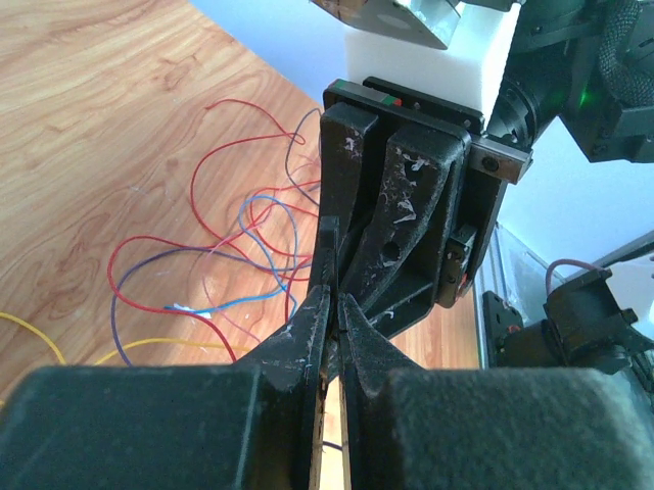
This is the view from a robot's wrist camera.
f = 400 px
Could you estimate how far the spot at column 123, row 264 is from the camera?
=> 25.9 centimeters
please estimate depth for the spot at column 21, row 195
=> 24.4 centimeters
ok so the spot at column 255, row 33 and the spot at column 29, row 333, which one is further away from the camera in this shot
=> The spot at column 255, row 33
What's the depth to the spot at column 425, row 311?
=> 19.7 centimeters
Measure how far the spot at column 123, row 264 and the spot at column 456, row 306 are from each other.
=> 35.9 centimeters
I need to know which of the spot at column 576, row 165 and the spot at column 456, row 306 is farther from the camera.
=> The spot at column 576, row 165
